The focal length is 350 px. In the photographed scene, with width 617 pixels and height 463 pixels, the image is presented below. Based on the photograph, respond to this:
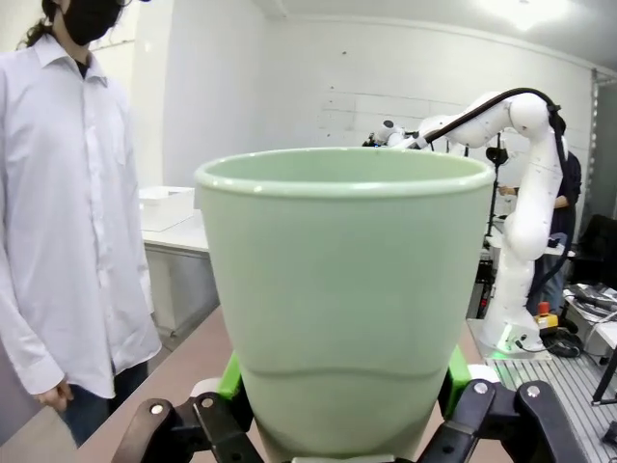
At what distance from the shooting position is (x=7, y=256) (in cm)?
46.3

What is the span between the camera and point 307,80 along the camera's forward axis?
345.0 cm

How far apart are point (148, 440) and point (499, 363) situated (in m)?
1.00

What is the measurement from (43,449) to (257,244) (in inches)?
71.25

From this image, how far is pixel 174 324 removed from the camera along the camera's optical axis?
2209 mm

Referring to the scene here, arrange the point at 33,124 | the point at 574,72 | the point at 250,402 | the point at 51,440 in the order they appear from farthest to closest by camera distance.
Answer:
1. the point at 574,72
2. the point at 51,440
3. the point at 33,124
4. the point at 250,402

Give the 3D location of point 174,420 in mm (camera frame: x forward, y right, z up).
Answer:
(86, -39, -52)

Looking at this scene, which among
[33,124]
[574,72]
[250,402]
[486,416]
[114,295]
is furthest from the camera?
[574,72]

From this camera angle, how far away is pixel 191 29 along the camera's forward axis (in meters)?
2.00

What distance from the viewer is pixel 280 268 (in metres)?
0.07

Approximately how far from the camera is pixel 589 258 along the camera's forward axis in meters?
2.31

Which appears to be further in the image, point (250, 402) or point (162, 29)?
point (162, 29)

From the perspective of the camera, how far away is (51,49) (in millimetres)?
477

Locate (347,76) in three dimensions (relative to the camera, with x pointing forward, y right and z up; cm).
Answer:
(339.4, 40.0, 170.2)

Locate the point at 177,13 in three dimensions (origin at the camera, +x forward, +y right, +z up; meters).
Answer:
(1.803, -0.843, 1.446)

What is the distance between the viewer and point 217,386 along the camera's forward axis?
0.10 m

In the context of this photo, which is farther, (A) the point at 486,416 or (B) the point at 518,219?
(B) the point at 518,219

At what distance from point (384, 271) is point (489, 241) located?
7.543 feet

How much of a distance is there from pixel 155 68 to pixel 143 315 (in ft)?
5.78

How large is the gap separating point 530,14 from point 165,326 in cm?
424.1

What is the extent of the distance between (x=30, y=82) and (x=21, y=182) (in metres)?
0.18

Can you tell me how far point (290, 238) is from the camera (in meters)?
0.06
